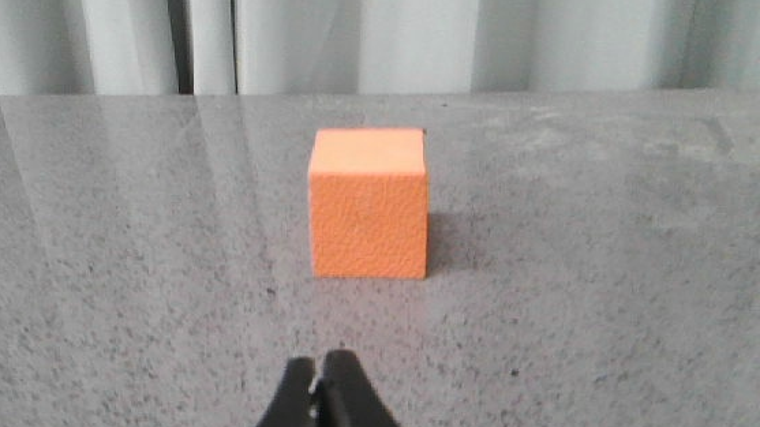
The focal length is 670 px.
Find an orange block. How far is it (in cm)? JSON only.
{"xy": [367, 172], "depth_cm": 32.5}
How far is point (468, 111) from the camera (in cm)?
59.7
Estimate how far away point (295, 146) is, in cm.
53.6
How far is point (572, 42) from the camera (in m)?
0.64
